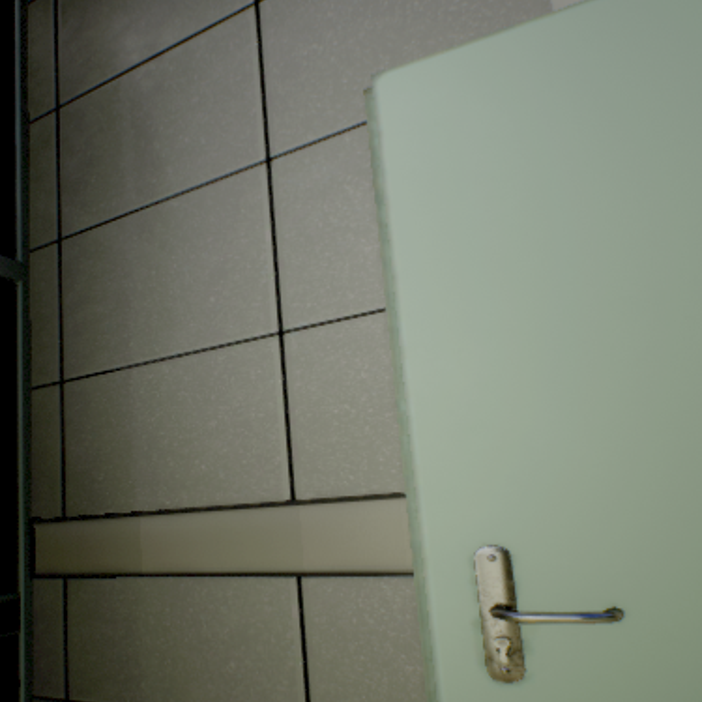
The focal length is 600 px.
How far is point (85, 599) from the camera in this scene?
65.0 inches

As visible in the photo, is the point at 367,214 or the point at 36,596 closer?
the point at 367,214

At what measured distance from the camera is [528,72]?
1.23 metres

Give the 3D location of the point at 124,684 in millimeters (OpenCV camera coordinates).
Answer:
(-640, 943, 1545)

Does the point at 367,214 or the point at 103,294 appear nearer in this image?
the point at 367,214

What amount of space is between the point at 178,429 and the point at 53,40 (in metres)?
1.54

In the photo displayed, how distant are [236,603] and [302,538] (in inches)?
11.1

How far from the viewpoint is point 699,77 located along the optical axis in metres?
1.14

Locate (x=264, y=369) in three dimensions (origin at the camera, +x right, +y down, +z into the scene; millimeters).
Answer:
(-233, 54, 1561)

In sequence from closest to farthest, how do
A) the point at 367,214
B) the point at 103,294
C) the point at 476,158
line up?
the point at 476,158, the point at 367,214, the point at 103,294

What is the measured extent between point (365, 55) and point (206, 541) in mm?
1310

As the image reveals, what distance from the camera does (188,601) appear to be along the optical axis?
1.52 meters

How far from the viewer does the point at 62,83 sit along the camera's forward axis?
6.84ft

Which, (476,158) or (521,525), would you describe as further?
(476,158)

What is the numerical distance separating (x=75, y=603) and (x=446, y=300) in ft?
4.61

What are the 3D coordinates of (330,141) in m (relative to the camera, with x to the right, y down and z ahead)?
(-0.06, -0.53, 1.61)

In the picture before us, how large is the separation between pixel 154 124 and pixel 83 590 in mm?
1447

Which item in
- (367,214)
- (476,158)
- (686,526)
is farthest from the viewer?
(367,214)

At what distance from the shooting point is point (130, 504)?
1650mm

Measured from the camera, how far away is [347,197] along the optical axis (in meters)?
1.56

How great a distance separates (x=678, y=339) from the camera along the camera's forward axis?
1060 millimetres

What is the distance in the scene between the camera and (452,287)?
3.89 ft

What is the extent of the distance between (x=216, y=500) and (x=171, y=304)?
59 cm
